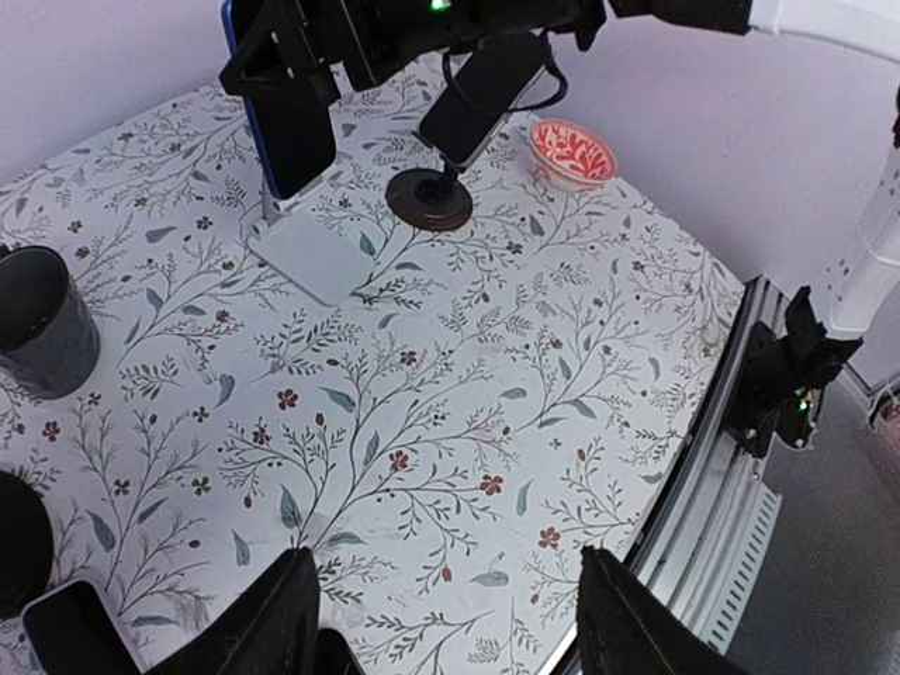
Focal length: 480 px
[request] narrower than 3.8 centimeters, the round-based stand at (426, 197)?
[reply] No
[request] What depth would a depth sensor at the camera report for the dark phone at (495, 76)? In cm, please. Round it. Answer in a sentence.
[reply] The dark phone at (495, 76) sits 40 centimeters from the camera.
